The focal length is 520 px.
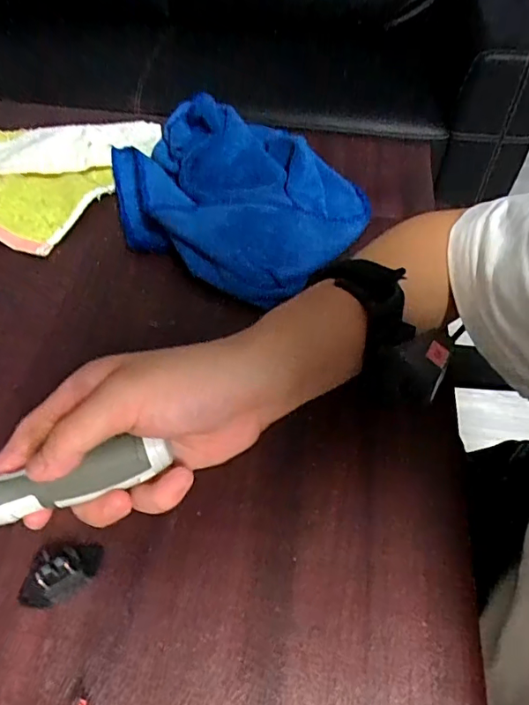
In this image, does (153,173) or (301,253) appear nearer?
(301,253)

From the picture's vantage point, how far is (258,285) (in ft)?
1.386

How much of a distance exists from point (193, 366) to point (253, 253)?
21.5 centimetres

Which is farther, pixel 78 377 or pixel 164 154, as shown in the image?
pixel 164 154

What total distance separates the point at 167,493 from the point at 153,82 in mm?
519

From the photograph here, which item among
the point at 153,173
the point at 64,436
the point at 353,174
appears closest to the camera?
the point at 64,436

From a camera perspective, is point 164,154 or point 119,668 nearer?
point 119,668

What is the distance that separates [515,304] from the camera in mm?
300

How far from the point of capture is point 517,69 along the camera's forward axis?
4.509 ft

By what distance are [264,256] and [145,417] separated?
0.785 ft

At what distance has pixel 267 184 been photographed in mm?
480

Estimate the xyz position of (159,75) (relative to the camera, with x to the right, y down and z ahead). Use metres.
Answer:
(-0.118, -0.310, 0.578)

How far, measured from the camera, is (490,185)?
1.718m

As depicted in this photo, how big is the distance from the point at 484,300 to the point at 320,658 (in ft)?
0.732

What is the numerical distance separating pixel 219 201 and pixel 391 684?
0.370 meters

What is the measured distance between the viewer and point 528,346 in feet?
0.993

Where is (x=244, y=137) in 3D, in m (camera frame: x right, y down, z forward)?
(-0.019, -0.212, 0.509)

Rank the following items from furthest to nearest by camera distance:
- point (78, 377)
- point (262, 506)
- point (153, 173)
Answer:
1. point (153, 173)
2. point (262, 506)
3. point (78, 377)

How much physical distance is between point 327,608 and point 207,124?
1.362 ft

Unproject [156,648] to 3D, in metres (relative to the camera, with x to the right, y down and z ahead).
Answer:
(-0.058, 0.158, 0.276)

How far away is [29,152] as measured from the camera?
20.54 inches

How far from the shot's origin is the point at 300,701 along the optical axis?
26.3 cm

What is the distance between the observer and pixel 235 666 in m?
0.271
